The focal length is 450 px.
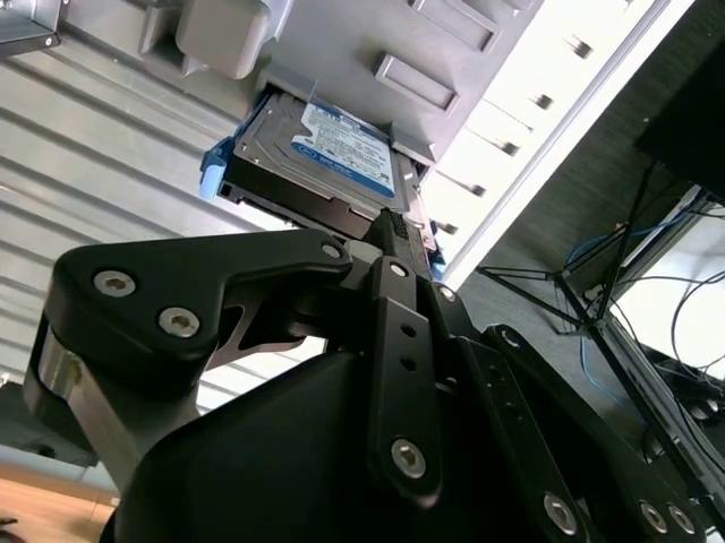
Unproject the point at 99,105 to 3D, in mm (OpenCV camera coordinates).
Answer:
(-190, -118, 321)

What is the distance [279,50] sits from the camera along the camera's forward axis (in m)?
0.30

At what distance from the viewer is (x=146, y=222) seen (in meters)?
0.37

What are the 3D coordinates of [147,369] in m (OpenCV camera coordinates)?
(-0.032, 0.015, 0.068)

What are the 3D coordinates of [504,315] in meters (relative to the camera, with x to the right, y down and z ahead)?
(0.482, 0.156, 1.506)

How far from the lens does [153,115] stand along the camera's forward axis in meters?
0.33

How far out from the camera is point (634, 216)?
1.15m

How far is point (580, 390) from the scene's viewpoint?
170.2 centimetres

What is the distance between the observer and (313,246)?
0.362ft

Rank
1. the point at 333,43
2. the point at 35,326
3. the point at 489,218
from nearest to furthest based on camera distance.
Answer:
the point at 333,43 < the point at 489,218 < the point at 35,326

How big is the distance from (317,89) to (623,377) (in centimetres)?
96.7

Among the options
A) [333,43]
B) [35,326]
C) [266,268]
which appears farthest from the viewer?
[35,326]

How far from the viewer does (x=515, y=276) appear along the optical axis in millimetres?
1350

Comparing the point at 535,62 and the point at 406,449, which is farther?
the point at 535,62

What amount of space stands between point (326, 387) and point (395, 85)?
0.26 meters

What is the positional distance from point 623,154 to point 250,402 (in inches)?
53.82

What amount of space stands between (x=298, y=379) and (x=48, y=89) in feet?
1.15

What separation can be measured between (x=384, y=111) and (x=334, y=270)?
0.780 feet

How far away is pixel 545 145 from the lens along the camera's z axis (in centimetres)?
34.1

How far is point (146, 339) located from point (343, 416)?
33mm

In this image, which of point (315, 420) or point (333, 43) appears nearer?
point (315, 420)

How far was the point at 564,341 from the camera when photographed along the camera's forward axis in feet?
5.16

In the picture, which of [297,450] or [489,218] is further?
[489,218]
